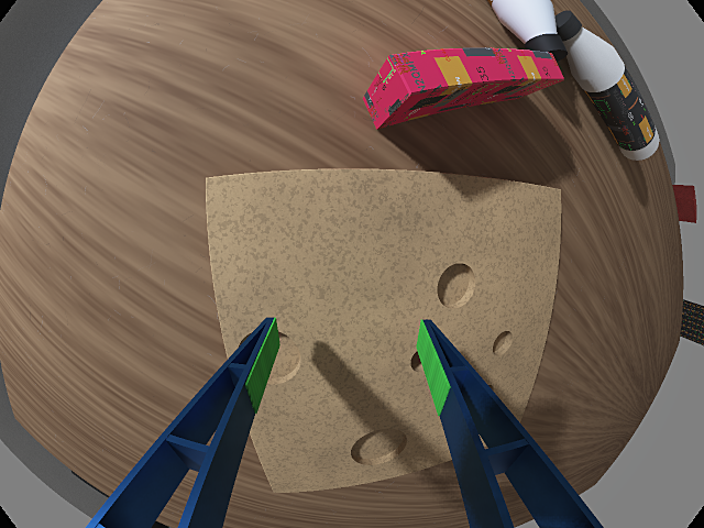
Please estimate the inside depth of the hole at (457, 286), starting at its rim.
0.6 centimetres
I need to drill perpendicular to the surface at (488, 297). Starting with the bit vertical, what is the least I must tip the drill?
0 deg
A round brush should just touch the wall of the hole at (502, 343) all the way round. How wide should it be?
1.8 centimetres
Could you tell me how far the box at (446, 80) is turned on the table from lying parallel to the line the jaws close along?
24 deg
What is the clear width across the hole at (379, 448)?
3.8 centimetres
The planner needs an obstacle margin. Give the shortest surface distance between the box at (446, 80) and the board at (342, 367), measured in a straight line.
2.2 centimetres
